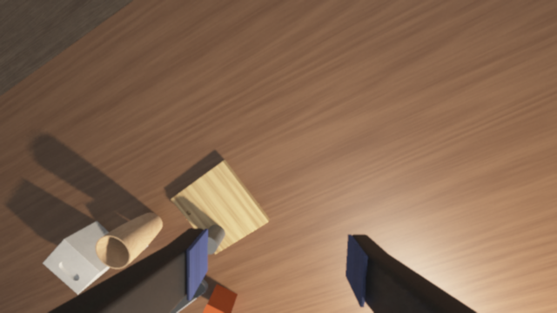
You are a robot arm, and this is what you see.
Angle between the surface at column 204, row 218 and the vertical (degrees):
90
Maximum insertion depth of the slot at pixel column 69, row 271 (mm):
4
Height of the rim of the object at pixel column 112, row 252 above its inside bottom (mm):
67
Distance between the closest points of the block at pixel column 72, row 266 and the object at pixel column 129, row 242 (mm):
50
